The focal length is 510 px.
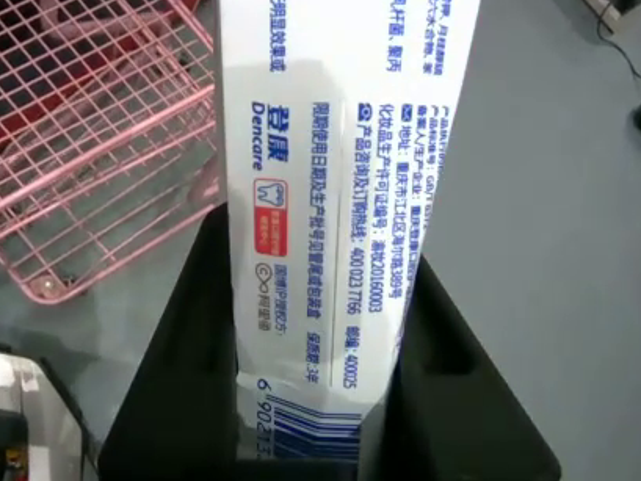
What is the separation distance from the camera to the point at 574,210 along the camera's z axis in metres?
1.527

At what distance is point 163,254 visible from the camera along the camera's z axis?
3.672 ft

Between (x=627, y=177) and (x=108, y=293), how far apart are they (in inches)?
58.81

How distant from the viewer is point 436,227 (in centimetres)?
134.6

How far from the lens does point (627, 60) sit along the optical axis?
5.541 ft

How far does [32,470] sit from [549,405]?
1.235 meters

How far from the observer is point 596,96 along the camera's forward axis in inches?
63.76

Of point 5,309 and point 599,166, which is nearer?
point 5,309

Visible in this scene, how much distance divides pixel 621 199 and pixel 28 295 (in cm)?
159.4

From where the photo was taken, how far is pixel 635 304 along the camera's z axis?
5.116 feet

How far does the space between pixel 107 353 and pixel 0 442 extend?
30.2 centimetres

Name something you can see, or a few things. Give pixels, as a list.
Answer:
- box (328, 188)

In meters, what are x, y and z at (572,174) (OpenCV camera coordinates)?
(0.707, -0.186, 1.543)

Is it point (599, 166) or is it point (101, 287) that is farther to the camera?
point (599, 166)

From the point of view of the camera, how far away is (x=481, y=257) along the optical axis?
1.395 meters

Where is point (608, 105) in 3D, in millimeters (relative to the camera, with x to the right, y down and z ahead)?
(850, -402, 1631)

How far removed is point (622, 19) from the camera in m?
1.700
